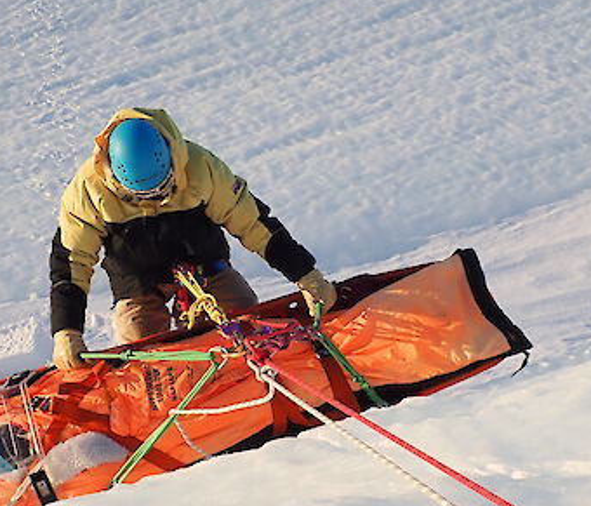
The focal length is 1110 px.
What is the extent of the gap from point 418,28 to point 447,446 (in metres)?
4.10

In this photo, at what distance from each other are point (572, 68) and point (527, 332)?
2272 mm

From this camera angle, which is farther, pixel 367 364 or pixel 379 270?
pixel 379 270

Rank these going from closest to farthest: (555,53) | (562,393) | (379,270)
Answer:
(562,393) → (379,270) → (555,53)

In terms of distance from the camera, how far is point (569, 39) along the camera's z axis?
20.7 feet

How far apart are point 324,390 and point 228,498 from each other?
0.68m

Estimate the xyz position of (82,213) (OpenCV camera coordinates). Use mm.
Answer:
(-629, -118, 3236)

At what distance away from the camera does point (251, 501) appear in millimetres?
2678

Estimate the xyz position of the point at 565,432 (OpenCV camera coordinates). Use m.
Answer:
(0.67, 0.45, 2.83)

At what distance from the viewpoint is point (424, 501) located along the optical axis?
2264mm

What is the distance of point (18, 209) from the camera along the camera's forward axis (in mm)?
5403

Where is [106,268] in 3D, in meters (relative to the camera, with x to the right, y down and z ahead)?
(-0.61, 0.05, 3.53)

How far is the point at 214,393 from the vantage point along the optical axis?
3.30 meters

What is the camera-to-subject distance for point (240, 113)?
19.8 feet

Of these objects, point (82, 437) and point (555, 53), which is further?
point (555, 53)

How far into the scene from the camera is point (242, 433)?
10.9 feet

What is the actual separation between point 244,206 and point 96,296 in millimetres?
1730

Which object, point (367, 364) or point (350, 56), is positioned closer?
point (367, 364)

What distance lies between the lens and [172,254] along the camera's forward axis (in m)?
3.41

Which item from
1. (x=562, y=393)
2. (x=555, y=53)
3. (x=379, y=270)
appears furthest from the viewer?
(x=555, y=53)

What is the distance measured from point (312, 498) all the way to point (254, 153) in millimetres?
3364

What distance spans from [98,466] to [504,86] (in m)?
3.51

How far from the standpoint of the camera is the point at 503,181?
525 centimetres
